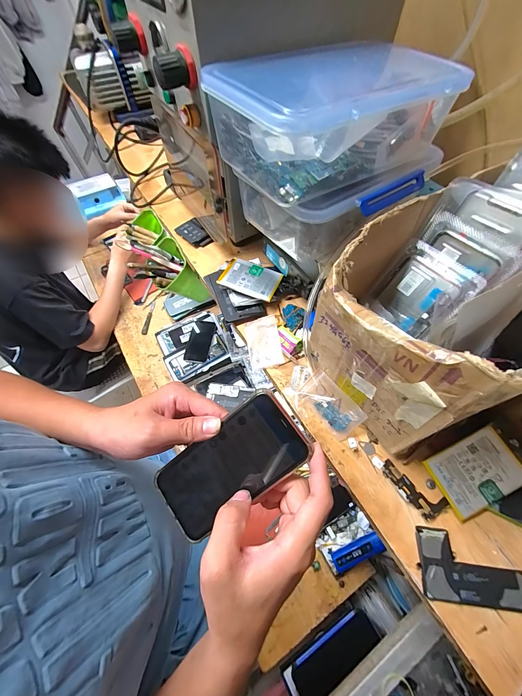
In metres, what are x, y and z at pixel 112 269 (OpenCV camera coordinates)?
(-0.483, -0.257, 0.899)

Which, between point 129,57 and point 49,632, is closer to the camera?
point 49,632

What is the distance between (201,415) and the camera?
10.68 inches

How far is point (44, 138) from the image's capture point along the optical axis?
0.63 m

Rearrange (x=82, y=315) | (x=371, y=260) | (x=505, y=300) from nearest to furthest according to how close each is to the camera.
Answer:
(x=505, y=300), (x=371, y=260), (x=82, y=315)

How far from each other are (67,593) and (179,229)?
1.718 feet

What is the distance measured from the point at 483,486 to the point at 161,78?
0.56 meters

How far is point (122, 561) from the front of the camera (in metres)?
0.26

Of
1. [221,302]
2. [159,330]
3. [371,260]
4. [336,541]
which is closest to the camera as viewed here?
[371,260]

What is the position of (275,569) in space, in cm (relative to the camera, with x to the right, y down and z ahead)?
(1.1, 16.1, 20.0)

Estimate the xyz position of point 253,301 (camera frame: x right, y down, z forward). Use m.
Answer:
(-0.012, -0.074, 0.438)

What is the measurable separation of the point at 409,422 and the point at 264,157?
29.9 centimetres

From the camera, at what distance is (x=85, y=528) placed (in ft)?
0.78

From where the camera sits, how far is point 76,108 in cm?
129.4

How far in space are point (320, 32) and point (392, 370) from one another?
0.45 metres

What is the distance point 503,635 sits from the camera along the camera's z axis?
25.1cm

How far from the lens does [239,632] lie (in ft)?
0.65

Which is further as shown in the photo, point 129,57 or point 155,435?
point 129,57

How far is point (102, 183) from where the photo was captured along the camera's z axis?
1.07 meters

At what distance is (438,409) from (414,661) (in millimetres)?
392

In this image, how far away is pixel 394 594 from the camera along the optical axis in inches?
24.85

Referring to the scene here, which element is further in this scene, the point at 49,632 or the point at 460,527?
the point at 460,527

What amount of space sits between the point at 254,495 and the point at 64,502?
6.15 inches
